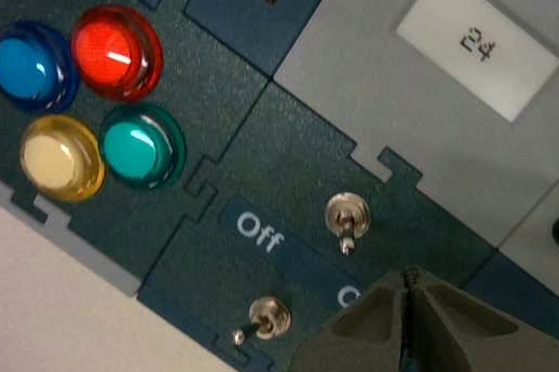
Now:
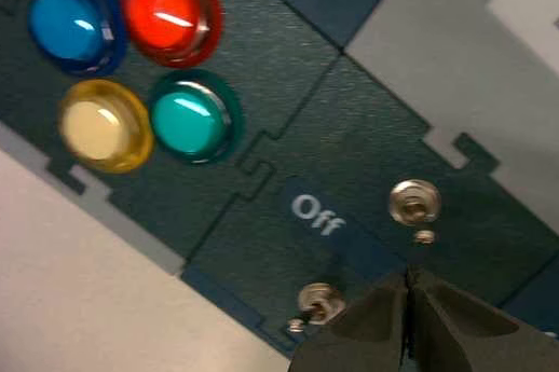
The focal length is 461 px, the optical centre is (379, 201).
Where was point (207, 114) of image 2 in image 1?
[152, 143]
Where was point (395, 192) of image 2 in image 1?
[328, 206]
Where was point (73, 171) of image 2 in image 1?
[36, 202]
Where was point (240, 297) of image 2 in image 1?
[194, 315]
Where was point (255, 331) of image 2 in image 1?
[210, 348]
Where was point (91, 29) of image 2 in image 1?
[46, 71]
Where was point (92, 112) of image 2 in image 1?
[49, 146]
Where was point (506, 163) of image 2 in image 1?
[429, 174]
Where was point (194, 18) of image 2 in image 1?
[137, 56]
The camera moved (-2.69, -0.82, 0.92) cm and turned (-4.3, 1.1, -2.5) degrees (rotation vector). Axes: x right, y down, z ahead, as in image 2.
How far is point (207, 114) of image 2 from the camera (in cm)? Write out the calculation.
Match in image 1: (152, 143)
Lens distortion: small
Without the rotation = (152, 143) rotated by (4.3, -1.1, 2.5) degrees = (141, 96)
Parallax in x = 141 - 207 = -66 px
Pixels from centre = 141 - 379 = -238 px
Depth = (focal length · move right - pixels from centre · move ahead) / parallax = (461 · (-2.69) - (-238) · 0.92) / (-66) = (-1240.09 - (-218.96)) / (-66) = -1021.13 / (-66) = 15.5 cm
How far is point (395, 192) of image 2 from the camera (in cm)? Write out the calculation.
Match in image 1: (328, 206)
Lens distortion: small
Without the rotation = (328, 206) rotated by (4.3, -1.1, 2.5) degrees = (319, 169)
Parallax in x = 319 - 395 = -76 px
Pixels from centre = 319 - 379 = -60 px
Depth = (focal length · move right - pixels from centre · move ahead) / parallax = (461 · (-2.69) - (-60) · 0.92) / (-76) = (-1240.09 - (-55.2)) / (-76) = -1184.89 / (-76) = 15.6 cm
